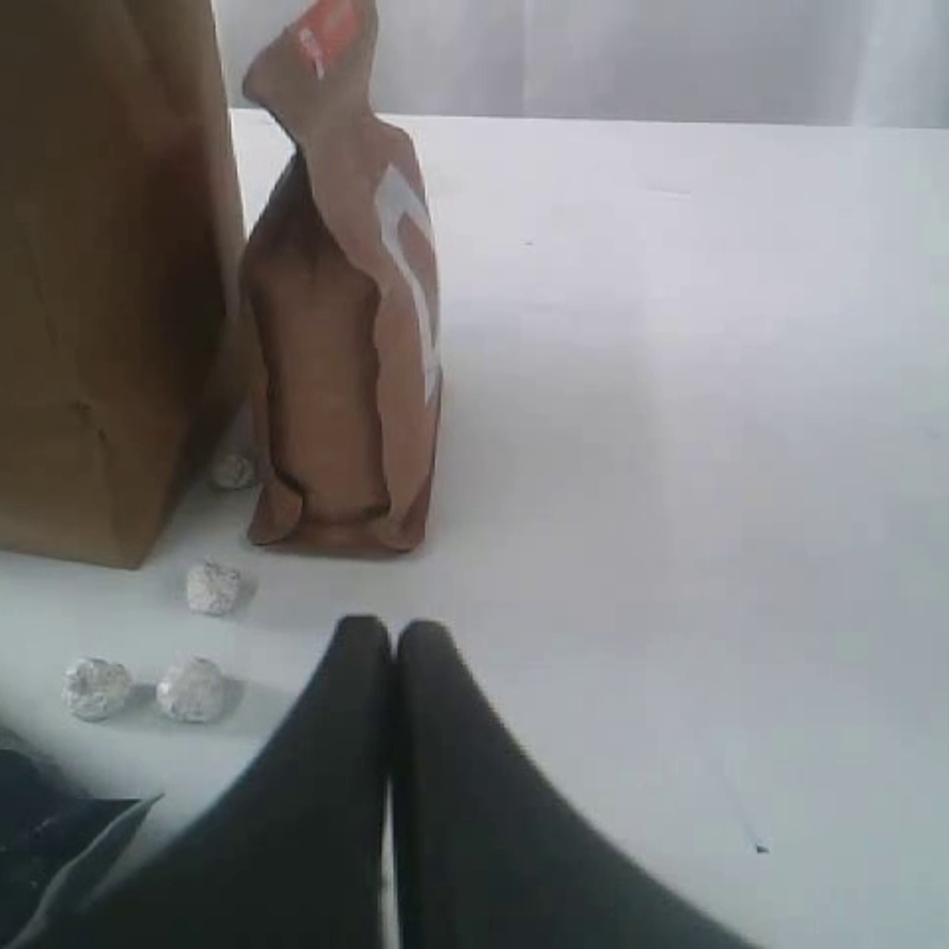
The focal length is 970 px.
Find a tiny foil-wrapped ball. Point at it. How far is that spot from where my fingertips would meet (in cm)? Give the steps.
Where the fingertips would meet: at (386, 688), depth ≈ 12.0 cm
Tiny foil-wrapped ball: at (188, 692), depth ≈ 30.8 cm
Ahead = object depth − fingertip depth = 30.8 − 12.0 = 18.8 cm
Right of the fingertips ≈ -6.3 cm
Down from the fingertips ≈ 5.1 cm
Total distance = √(ahead² + right² + down²) = √(18.8² + (-6.3)² + 5.1²) = 20.5 cm
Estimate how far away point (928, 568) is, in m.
0.35
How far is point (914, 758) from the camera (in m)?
0.29
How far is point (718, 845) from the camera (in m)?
0.27
